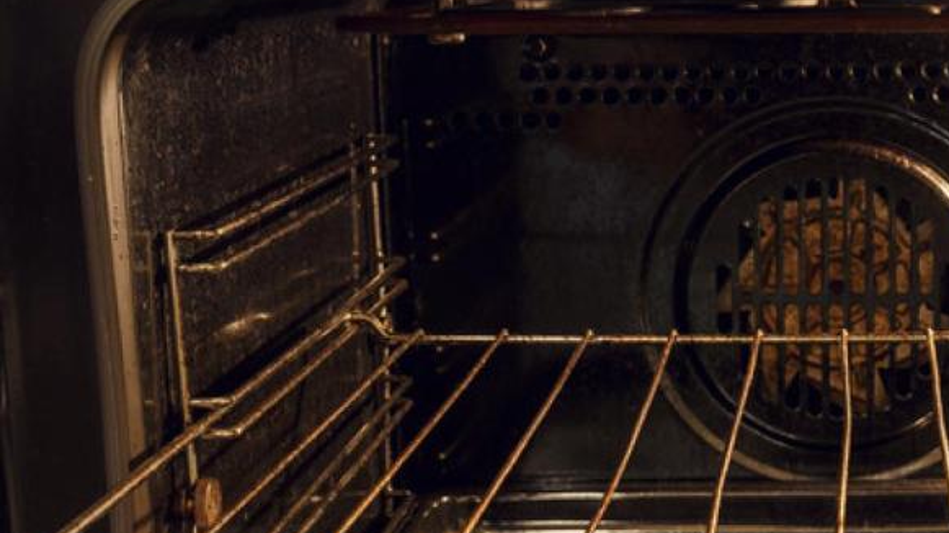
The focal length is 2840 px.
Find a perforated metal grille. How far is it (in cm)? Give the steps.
Position in the image: (840, 283)
Edge pixels: (827, 437), (850, 149)
Apparent size = √((850 − 827)² + (437 − 149)²) = 289 px
True size ≈ 14.5 cm
Distance from the camera = focal length × true size / apparent size = 2840 × 14.5 / 289 = 142.5 cm
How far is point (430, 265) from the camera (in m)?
1.43
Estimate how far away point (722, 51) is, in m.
1.41
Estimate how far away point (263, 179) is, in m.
1.27
